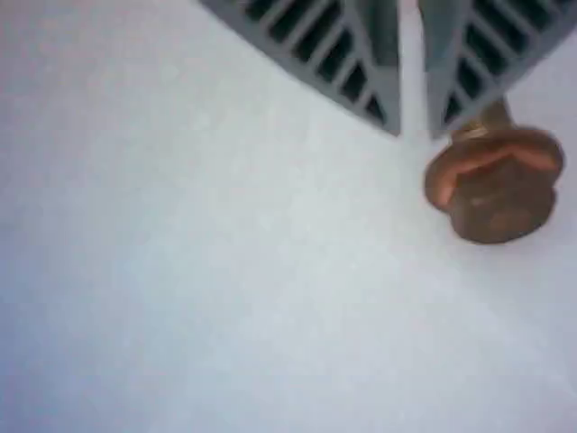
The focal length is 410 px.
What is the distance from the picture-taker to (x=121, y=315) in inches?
6.23

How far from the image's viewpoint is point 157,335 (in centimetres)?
16.3

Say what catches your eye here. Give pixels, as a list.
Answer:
- bolt [491, 185]
